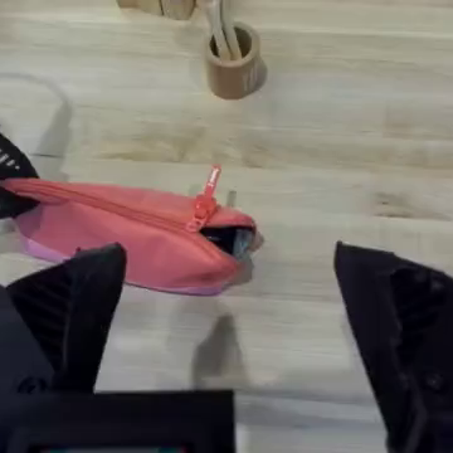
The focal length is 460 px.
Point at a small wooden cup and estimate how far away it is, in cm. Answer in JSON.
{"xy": [237, 76], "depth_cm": 47.8}
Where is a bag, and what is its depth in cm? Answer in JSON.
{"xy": [186, 238], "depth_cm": 37.5}
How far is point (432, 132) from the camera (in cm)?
49.2
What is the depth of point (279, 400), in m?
0.408
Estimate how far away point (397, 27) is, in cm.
54.2
